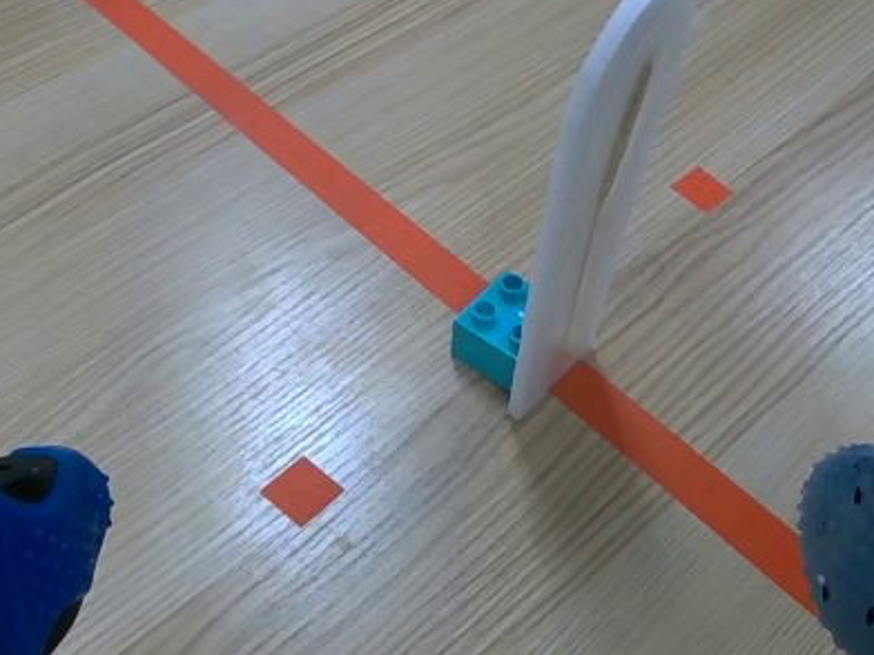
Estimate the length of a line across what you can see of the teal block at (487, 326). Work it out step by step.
Real size ≈ 3.5 cm
Edges: (479, 375), (496, 278)
Apparent size = √((496 - 479)² + (375 - 278)²) = 98 px
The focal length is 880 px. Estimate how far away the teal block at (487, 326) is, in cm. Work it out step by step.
Distance from the camera = focal length × real size / apparent size = 880 × 3.5 / 98 = 31.4 cm
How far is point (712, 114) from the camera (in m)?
0.388
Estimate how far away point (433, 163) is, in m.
0.370
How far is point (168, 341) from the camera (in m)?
0.322
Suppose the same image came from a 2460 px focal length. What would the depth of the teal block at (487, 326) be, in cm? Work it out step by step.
Distance from the camera = focal length × real size / apparent size = 2460 × 3.5 / 98 = 87.9 cm
